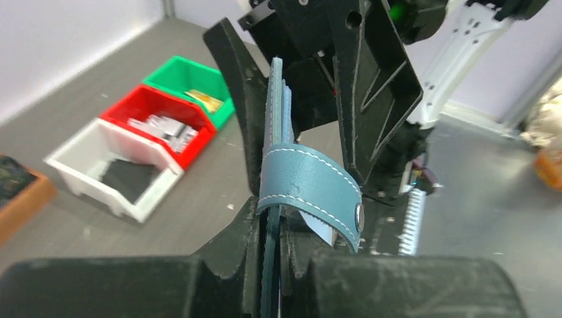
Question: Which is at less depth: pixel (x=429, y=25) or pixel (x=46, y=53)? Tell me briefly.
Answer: Pixel (x=429, y=25) is closer to the camera.

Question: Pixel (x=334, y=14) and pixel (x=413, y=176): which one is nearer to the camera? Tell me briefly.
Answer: pixel (x=334, y=14)

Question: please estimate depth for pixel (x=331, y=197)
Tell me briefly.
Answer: That's 103 mm.

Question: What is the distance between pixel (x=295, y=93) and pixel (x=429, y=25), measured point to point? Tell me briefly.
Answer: Looks like 156 mm.

